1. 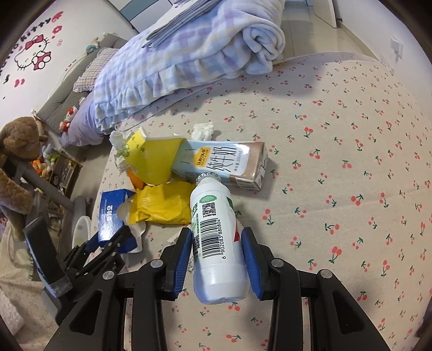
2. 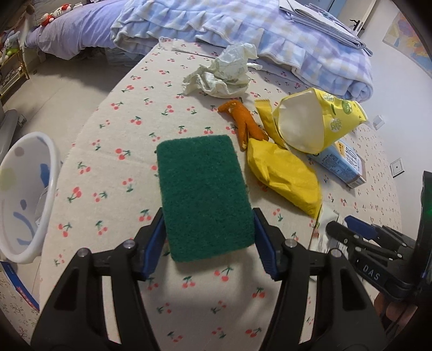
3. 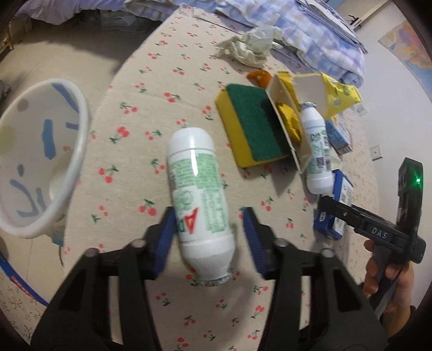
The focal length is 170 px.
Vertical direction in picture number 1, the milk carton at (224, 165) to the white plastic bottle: down.
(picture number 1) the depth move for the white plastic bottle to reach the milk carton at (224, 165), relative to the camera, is farther
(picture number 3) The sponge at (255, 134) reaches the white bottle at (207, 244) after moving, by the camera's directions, 4 centimetres left, 8 centimetres down and 5 centimetres back.
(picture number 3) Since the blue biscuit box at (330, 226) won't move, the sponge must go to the right in the image to meet it.
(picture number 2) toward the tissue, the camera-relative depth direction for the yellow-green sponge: farther
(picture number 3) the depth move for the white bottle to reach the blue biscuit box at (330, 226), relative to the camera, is farther
